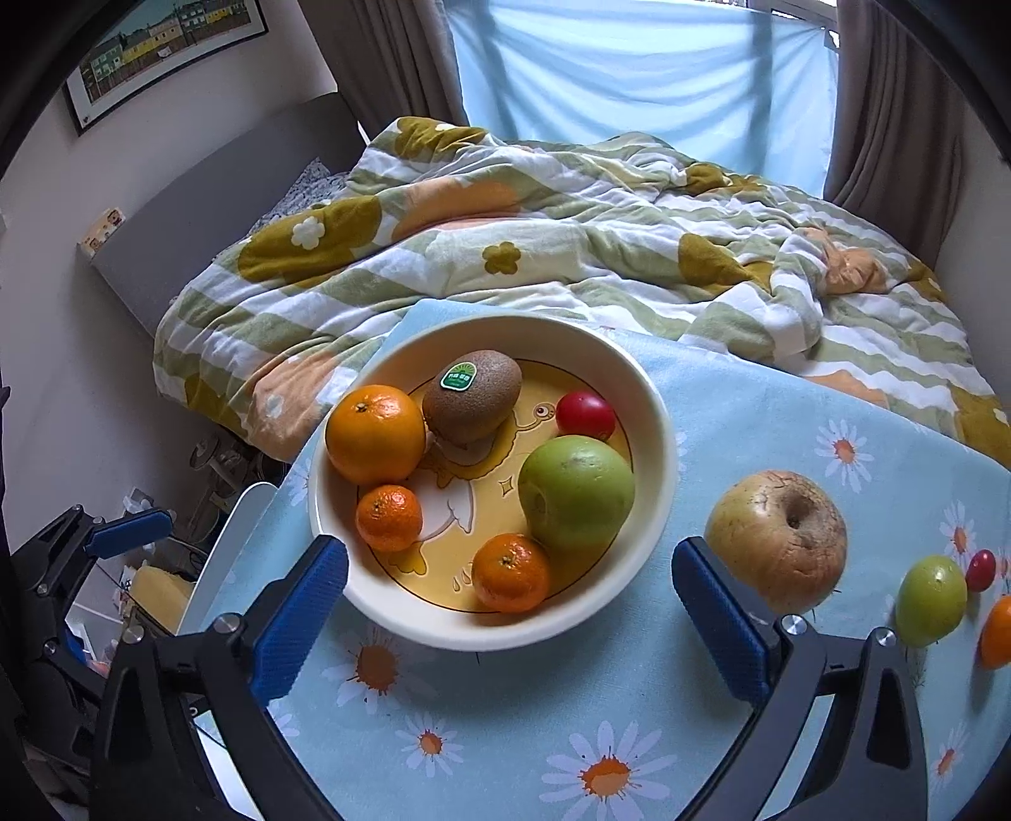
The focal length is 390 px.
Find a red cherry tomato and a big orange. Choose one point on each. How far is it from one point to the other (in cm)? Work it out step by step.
Red cherry tomato: pixel (581, 412), depth ≈ 20.3 cm
Big orange: pixel (373, 437), depth ≈ 19.1 cm
Gap across the image ≈ 10.8 cm
Depth gap = 20.3 - 19.1 = 1.2 cm
Straight-line distance = √(gap across the image² + depth gap²) = √(10.8² + 1.2²) = 10.9 cm
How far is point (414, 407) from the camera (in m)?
0.21
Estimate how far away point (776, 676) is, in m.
0.05
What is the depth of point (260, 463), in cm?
91.8
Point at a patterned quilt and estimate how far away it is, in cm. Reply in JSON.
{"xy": [623, 232], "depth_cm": 58.7}
